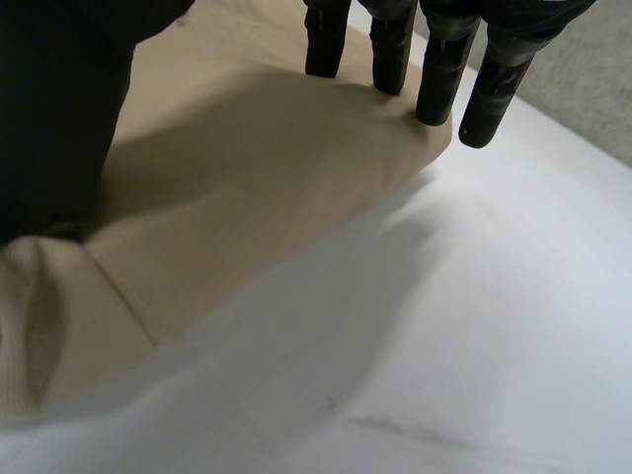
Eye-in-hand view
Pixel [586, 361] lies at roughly 0.173 metres from the camera.
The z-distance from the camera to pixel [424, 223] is 0.204 metres.
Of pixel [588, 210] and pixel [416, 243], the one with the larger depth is pixel [588, 210].
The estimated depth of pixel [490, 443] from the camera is 0.127 metres.
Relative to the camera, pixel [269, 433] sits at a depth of 0.106 metres.
